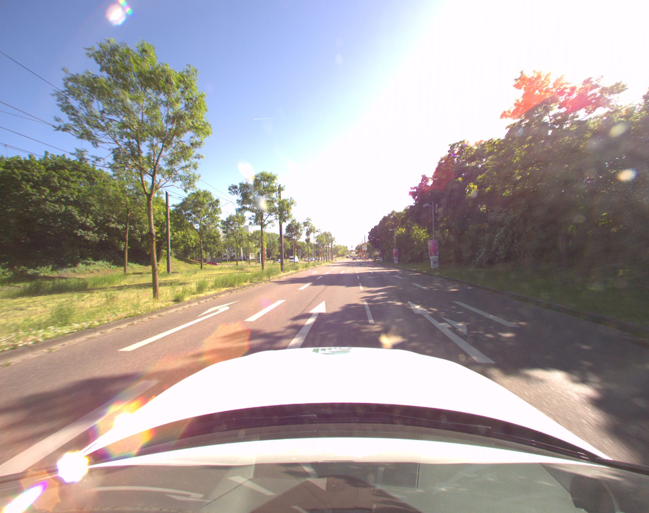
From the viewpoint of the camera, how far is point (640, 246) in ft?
33.0

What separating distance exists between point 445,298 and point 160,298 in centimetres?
956

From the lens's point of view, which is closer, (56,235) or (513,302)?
(513,302)

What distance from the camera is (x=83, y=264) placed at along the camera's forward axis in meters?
28.5

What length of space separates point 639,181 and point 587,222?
489 centimetres

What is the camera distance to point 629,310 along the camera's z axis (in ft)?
18.2

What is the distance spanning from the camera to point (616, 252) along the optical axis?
10715 mm

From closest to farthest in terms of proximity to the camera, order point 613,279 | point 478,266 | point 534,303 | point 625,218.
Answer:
point 534,303 < point 613,279 < point 625,218 < point 478,266

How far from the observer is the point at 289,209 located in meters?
17.8

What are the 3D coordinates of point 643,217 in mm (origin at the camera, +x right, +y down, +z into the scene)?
(13070, -1558, 10084)

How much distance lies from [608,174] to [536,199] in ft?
19.7

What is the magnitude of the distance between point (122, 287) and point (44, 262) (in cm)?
2092

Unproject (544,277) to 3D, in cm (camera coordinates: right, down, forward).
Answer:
(999, 102, 1125)

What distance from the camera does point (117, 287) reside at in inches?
510

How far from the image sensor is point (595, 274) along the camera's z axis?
9.86 meters

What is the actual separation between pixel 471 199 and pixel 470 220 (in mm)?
7514

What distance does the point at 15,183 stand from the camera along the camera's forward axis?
23.3 meters

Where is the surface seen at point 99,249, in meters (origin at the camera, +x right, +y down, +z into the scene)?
(-33.46, -0.87, 35.32)

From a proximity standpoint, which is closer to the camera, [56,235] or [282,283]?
[282,283]

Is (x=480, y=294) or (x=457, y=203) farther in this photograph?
(x=457, y=203)

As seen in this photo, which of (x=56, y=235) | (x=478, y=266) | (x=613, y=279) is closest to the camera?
(x=613, y=279)

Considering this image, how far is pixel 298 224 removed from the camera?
93.8 ft

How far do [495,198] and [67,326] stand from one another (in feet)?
54.5
